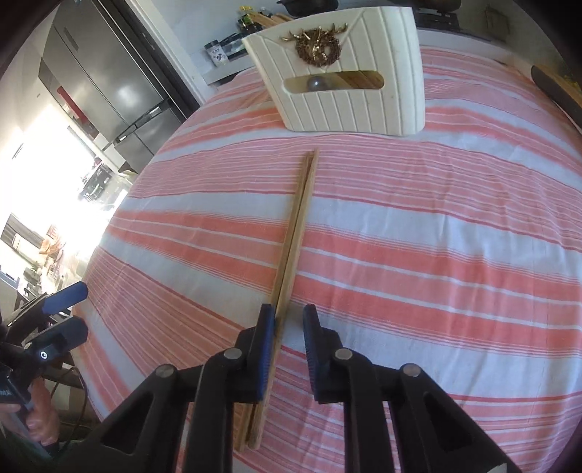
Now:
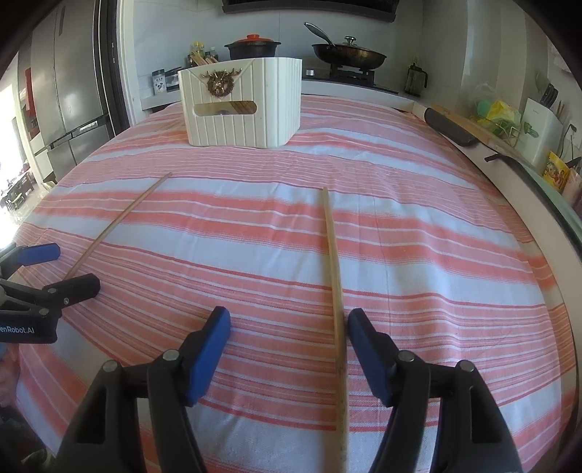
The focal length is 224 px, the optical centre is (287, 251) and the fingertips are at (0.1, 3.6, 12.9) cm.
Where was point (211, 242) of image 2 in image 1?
[373, 338]
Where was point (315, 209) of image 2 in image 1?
[495, 271]
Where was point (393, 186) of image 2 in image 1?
[554, 215]
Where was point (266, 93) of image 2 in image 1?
[396, 61]
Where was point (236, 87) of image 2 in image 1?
[345, 51]
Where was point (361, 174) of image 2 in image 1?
[525, 194]
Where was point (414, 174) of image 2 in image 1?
[564, 187]
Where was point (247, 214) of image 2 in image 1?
[416, 282]
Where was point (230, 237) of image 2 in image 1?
[398, 330]
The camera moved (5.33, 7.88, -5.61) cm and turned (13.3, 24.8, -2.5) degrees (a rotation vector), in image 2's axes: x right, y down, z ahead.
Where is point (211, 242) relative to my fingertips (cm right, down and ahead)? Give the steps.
In image 1: (373, 338)
Lens distortion: significant, but it mostly cancels in the depth
Without the rotation = (373, 338) rotated by (-13.3, -24.8, 2.5) degrees = (271, 399)
Disparity in y = 399 - 242 = 157 px
Pixels from centre = 399 - 251 = 148 px
Depth = (focal length * move down - pixels from centre * move ahead) / disparity = (224 * 7.88 - 148 * (-5.61)) / 157 = (1765.12 - (-830.28)) / 157 = 2595.4 / 157 = 16.5 cm
Right of the camera ~ -5.8 cm
Down from the camera ~ -0.7 cm
From the fingertips = (right, down, depth) - fingertips = (-5.8, -0.7, 16.5) - (0.1, 3.6, 12.9) = (-5.9, -4.3, 3.6) cm
Would the fingertips close on that exact spot? no
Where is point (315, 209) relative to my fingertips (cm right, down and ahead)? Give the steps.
In image 1: (495, 271)
Lens distortion: significant, but it mostly cancels in the depth
Without the rotation = (495, 271) rotated by (-13.3, -24.8, 2.5) degrees = (363, 320)
Disparity in y = 320 - 209 = 111 px
Pixels from centre = 320 - 251 = 69 px
Depth = (focal length * move down - pixels from centre * move ahead) / disparity = (224 * 7.88 - 69 * (-5.61)) / 111 = (1765.12 - (-387.09)) / 111 = 2152.21 / 111 = 19.4 cm
Right of the camera = (x - centre x) * depth / focal length = (315 - 287) * 19.4 / 224 = 2.4 cm
Down from the camera = (y - centre y) * depth / focal length = (209 - 251) * 19.4 / 224 = -3.6 cm
From the fingertips = (right, down, depth) - fingertips = (2.4, -3.6, 19.4) - (0.1, 3.6, 12.9) = (2.3, -7.2, 6.5) cm
Would the fingertips close on that exact spot? no
